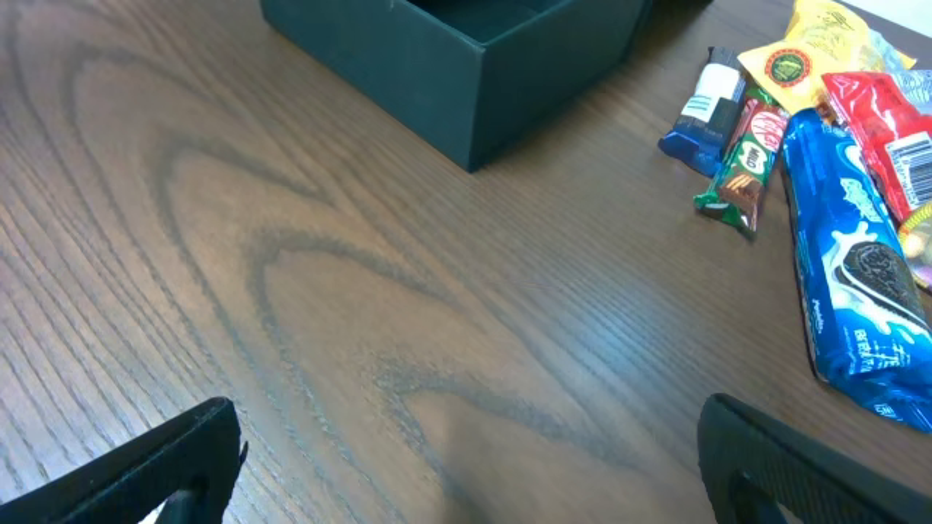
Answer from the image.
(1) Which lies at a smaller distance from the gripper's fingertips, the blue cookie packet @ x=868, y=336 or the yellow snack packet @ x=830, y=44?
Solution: The blue cookie packet
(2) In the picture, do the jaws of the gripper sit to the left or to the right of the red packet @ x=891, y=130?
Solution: Left
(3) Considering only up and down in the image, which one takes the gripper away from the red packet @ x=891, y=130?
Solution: Down
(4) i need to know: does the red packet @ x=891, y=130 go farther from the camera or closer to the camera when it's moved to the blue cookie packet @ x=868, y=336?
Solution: Closer
